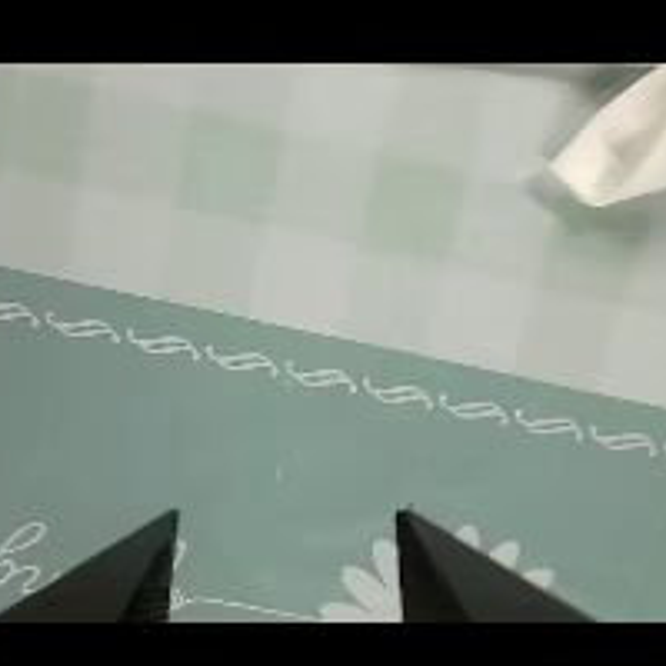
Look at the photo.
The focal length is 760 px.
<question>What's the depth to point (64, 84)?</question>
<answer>Approx. 31.6 centimetres.</answer>
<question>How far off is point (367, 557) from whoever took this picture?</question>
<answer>Approx. 37.0 centimetres.</answer>
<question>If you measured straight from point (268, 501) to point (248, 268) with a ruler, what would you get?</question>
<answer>Approx. 11.2 centimetres.</answer>
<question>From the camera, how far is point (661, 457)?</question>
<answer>Approx. 37.0 centimetres.</answer>
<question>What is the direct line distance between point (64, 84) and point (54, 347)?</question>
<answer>Approx. 11.3 centimetres.</answer>
